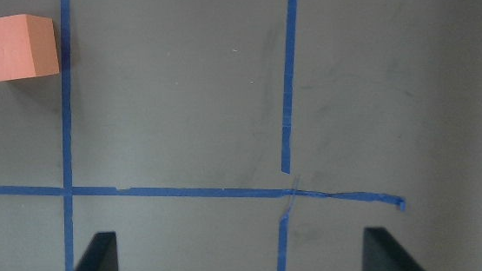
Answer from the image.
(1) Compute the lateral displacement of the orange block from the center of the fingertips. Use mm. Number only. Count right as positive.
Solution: -198
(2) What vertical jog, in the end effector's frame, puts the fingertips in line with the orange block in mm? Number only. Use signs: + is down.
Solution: -77
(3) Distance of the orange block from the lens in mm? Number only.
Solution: 376
